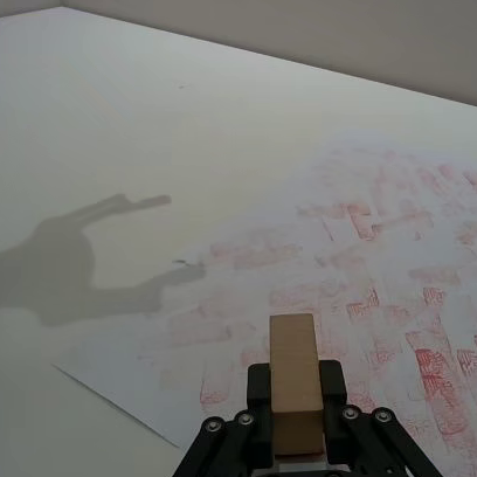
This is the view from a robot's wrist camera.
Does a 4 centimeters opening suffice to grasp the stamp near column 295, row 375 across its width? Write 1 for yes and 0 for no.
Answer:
1
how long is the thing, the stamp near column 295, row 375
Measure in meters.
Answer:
It's about 0.052 meters long.
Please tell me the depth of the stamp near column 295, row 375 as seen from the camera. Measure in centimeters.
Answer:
16.3 centimeters.
